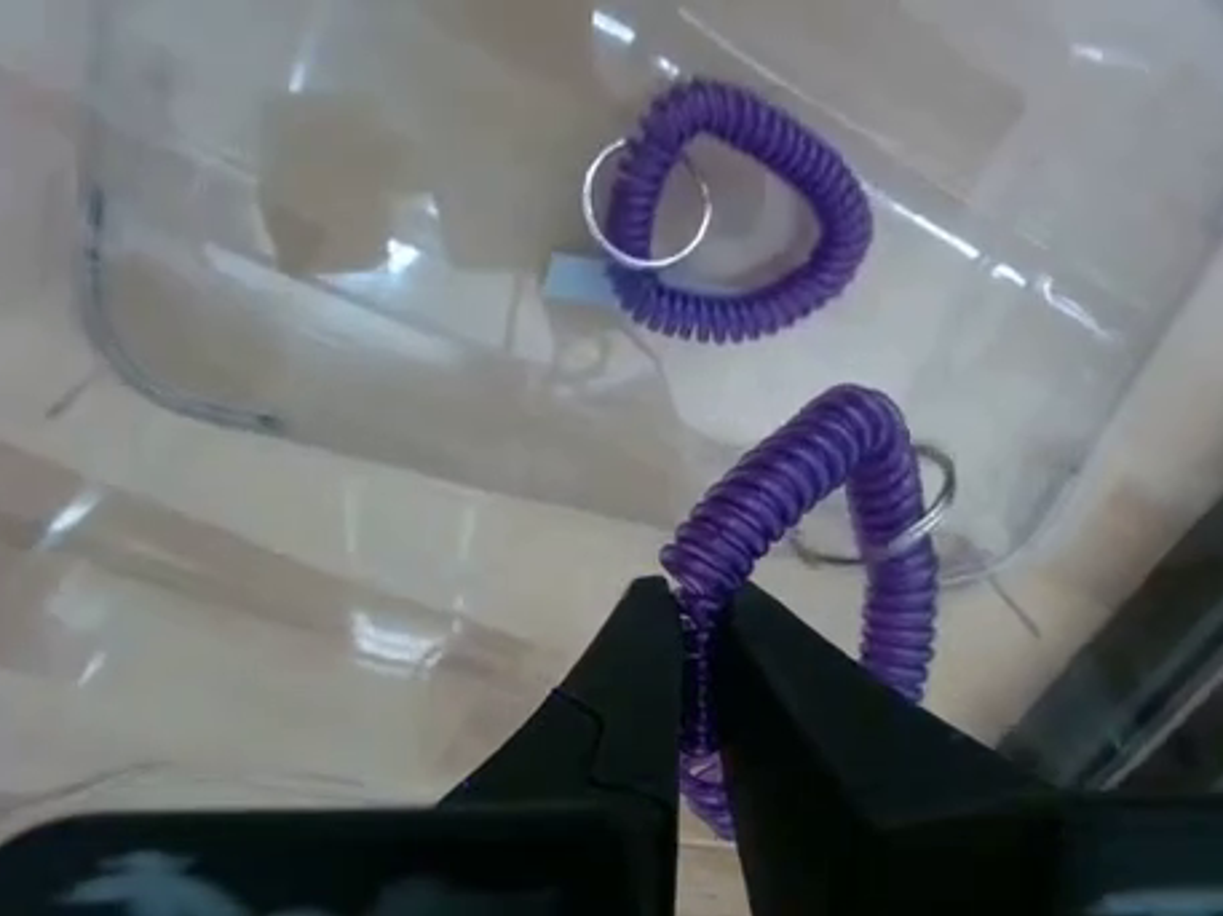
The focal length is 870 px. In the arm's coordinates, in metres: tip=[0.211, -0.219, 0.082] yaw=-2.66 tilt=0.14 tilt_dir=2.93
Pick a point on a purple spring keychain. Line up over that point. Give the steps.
Purple spring keychain: at (806, 496)
Spot straight below the gripper: (632, 377)
Offset right in the image ≈ 0.011 m
Offset up in the image ≈ 0.015 m (as if seen from straight overhead; perspective puts the point's pixel below the landing spot)
Image right, in the arm's axes = (cos(yaw), sin(yaw)) = (cos(-2.66), sin(-2.66)) = (-0.886, -0.463)
Image up, in the arm's axes = (-sin(yaw), cos(yaw)) = (0.463, -0.886)
Move = offset right · image right + offset up · image up = 0.011 · (-0.886, -0.463) + 0.015 · (0.463, -0.886) = (-0.003, -0.018) m
Target = tip + move = (0.211, -0.219) + (-0.003, -0.018) = (0.208, -0.237) m
Distance to move = √((-0.003)² + (-0.018)²) = 0.018 m
Lined up to begin with (within 0.02 m)? 0.018 < 0.02, so yes
